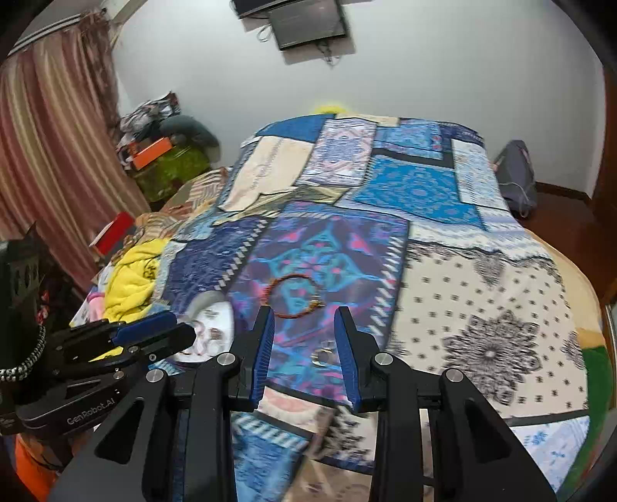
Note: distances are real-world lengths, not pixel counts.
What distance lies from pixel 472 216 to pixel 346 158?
352 mm

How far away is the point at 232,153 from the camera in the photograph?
5.403 ft

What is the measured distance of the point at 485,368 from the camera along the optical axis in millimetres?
142

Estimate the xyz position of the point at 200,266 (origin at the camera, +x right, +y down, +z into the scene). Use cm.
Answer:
(-14.9, 1.6, 33.3)

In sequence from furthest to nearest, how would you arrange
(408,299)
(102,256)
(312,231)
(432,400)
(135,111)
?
1. (135,111)
2. (102,256)
3. (312,231)
4. (408,299)
5. (432,400)

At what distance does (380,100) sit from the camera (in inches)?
43.07

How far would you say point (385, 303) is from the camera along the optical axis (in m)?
0.23

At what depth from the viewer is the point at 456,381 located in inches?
2.39

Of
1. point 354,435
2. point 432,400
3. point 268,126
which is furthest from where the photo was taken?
point 268,126

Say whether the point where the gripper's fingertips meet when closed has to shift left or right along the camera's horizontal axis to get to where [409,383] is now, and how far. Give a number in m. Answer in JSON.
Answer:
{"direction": "right", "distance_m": 0.035}

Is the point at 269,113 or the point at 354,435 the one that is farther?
the point at 269,113

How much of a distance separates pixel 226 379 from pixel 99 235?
4.524 feet

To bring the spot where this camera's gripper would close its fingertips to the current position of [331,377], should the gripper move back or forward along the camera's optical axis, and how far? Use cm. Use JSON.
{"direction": "forward", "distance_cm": 7.0}

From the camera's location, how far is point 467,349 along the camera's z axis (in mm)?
171

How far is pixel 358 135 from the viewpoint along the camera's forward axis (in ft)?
2.01

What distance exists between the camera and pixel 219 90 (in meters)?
1.27

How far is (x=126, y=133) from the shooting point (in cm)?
139.1

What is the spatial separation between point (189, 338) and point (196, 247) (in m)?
0.30

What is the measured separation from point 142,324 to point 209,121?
1773 millimetres

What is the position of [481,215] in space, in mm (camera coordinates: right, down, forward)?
(348, -77, 358)

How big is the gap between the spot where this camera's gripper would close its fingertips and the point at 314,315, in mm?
123

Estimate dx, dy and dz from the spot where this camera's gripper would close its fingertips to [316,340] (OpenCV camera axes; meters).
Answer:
(0.014, 0.049, 0.102)

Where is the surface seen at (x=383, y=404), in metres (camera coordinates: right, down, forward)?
(0.027, 0.047, 0.062)

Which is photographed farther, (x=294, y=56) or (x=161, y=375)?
(x=294, y=56)

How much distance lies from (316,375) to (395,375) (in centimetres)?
15.5

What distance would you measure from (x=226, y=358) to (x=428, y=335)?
8.10 inches

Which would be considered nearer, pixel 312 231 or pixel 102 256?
pixel 312 231
